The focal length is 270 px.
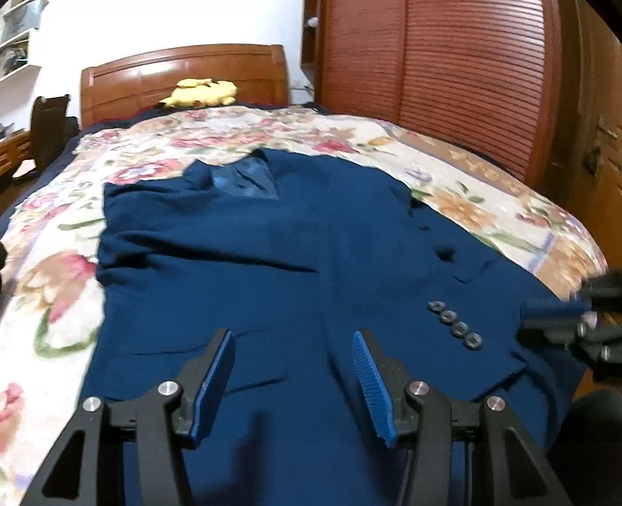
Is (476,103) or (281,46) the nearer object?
(476,103)

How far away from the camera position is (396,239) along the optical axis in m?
0.282

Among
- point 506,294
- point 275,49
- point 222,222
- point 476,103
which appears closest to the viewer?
point 506,294

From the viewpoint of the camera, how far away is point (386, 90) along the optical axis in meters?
1.109

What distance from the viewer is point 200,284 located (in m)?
0.228

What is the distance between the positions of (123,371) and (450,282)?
0.282 metres

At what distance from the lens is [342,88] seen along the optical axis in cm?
139.3

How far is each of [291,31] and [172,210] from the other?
207.7 centimetres

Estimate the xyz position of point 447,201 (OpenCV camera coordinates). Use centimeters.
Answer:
(25.9, -9.9, 46.7)

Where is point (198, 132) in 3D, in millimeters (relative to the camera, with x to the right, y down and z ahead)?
(-470, -519, 1011)

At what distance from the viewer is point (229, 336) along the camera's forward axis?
105 mm

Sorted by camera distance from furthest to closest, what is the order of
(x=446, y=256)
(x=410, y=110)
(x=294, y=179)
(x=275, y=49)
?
(x=275, y=49), (x=410, y=110), (x=294, y=179), (x=446, y=256)

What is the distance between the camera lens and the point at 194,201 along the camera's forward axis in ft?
1.109

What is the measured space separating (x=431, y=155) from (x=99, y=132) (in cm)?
160.1

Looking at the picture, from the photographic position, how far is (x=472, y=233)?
373mm

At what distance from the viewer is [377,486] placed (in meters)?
0.099

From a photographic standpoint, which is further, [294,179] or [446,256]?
[294,179]

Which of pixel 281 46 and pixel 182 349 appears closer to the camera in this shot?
pixel 182 349

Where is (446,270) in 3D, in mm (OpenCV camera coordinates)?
(138, 16, 253)

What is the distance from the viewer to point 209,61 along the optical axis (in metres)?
1.404

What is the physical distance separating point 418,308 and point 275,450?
0.477ft

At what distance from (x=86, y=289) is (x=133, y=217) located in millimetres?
102

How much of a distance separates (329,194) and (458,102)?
81.7cm
